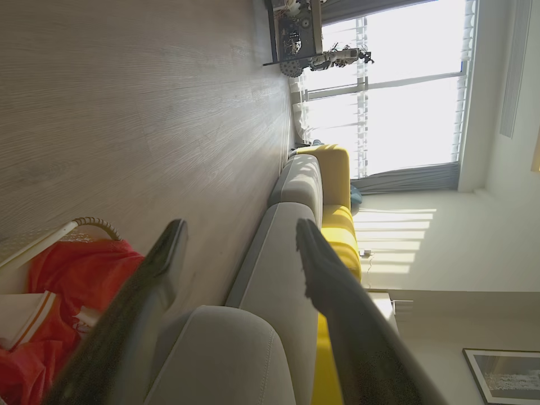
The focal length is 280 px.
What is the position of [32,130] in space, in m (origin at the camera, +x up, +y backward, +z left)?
(0.124, -0.428, 0.405)

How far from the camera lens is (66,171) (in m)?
0.490

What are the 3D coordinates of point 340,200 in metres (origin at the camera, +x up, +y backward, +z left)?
(0.025, -3.144, -0.773)

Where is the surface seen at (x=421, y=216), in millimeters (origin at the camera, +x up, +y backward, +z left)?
(-164, -3459, -1821)

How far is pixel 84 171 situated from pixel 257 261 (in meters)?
0.942

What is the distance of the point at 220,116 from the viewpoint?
1280 mm

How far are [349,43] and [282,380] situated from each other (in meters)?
3.860

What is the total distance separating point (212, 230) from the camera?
3.689ft

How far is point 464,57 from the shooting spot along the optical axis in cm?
342.5

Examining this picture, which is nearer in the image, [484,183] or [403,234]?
[403,234]

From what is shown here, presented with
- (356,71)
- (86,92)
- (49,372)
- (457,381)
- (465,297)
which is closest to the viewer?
(49,372)

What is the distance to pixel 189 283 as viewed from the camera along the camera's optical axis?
917 millimetres

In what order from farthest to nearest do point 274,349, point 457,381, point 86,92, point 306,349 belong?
point 457,381 → point 306,349 → point 274,349 → point 86,92

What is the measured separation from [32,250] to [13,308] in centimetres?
11.6

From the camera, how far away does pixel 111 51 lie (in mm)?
614

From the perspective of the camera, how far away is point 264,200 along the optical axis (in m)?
1.986

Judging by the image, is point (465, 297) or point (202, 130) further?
point (465, 297)

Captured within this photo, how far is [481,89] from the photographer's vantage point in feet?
11.411

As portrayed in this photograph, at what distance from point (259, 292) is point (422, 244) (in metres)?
2.397

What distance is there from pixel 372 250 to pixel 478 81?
8.402ft

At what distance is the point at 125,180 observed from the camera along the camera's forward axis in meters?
0.647

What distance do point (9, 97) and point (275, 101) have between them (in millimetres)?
2490

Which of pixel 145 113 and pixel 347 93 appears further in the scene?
pixel 347 93
